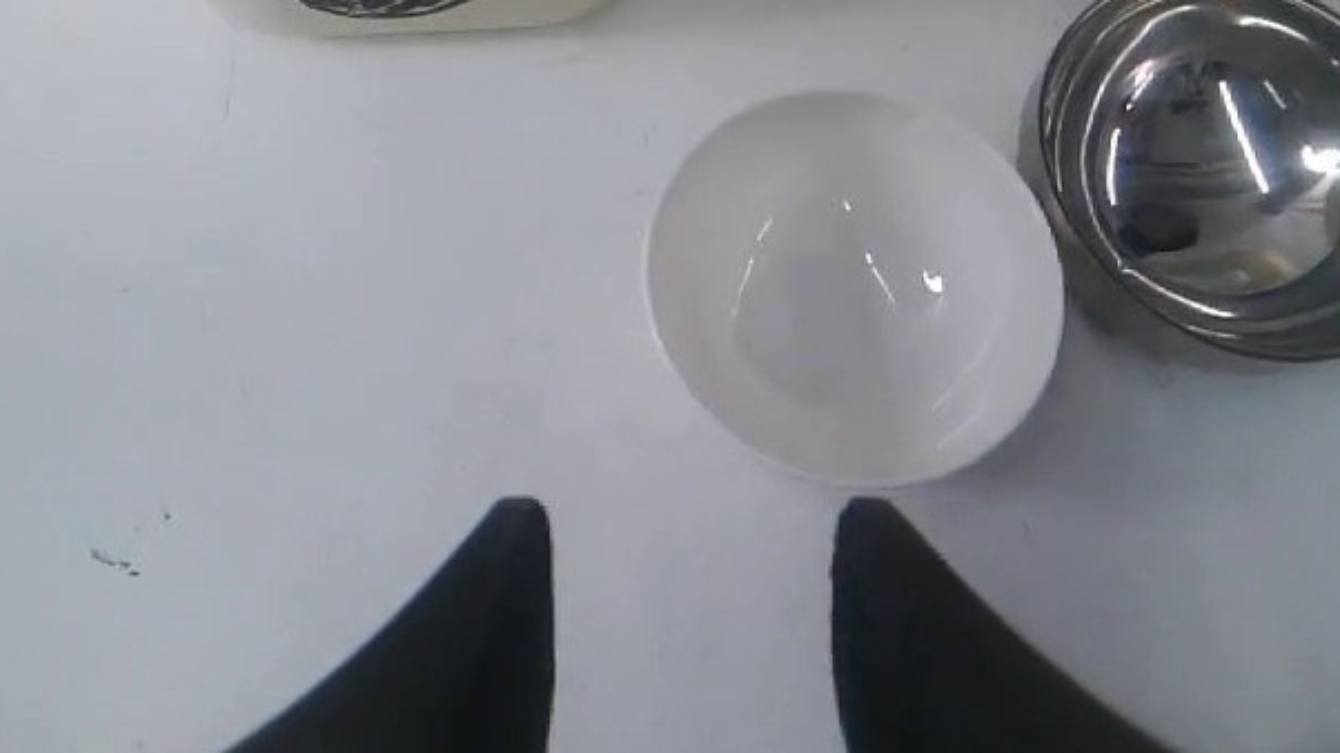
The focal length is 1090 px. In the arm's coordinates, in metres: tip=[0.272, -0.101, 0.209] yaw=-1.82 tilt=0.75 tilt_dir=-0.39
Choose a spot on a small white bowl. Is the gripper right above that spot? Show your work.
Small white bowl: pixel (855, 292)
Going straight down, the gripper lands at: (597, 668)
Error right in the image ≈ 0.076 m
Error up in the image ≈ 0.110 m
Image right, in the arm's axes = (cos(yaw), sin(yaw)) = (cos(-1.82), sin(-1.82)) = (-0.247, -0.969)
Image up, in the arm's axes = (-sin(yaw), cos(yaw)) = (0.969, -0.247)
Move = error right × image right + error up × image up = 0.076 × (-0.247, -0.969) + 0.110 × (0.969, -0.247) = (0.088, -0.101) m
Goal = tip + move = (0.272, -0.101) + (0.088, -0.101) = (0.360, -0.202) m
Distance to move = √(0.088² + (-0.101)²) = 0.134 m
Lined up (within 0.02 m)? 0.134 ≥ 0.02, so no
